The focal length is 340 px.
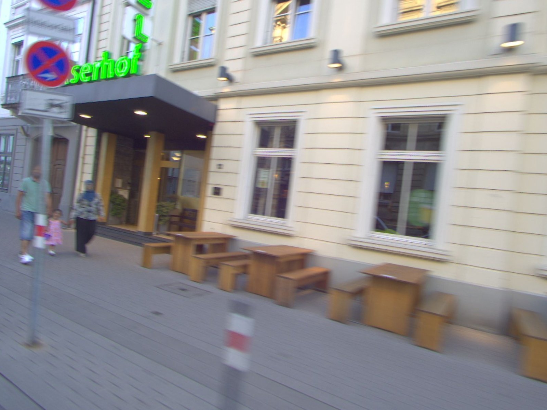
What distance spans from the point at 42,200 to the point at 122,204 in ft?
16.5

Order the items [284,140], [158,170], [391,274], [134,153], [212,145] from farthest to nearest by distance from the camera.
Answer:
[134,153]
[158,170]
[212,145]
[284,140]
[391,274]

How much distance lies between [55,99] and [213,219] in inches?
209

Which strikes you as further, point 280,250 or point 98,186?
point 98,186

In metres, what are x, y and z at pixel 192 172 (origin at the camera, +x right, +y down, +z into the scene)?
(-2.62, -1.00, 10.94)

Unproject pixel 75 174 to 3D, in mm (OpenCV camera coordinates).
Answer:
(-6847, -1025, 11809)

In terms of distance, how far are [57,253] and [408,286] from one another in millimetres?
7167

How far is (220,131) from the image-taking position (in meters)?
8.34

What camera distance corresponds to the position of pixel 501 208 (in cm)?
522

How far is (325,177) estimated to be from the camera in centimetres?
679

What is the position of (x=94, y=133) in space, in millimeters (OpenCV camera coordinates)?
(-5970, -2281, 11387)

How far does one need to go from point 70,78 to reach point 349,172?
15.7 feet

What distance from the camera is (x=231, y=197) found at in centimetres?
803

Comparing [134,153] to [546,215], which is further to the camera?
[134,153]

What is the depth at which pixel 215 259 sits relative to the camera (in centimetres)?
658

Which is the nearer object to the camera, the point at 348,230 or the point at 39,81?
the point at 39,81

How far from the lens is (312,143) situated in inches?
275

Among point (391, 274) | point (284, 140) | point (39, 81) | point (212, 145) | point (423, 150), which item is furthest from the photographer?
point (212, 145)

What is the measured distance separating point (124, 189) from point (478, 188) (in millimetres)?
11149

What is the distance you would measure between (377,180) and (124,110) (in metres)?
6.20

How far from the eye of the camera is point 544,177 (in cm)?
510

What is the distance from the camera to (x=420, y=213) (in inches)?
237

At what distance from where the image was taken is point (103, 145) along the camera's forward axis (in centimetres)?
1127
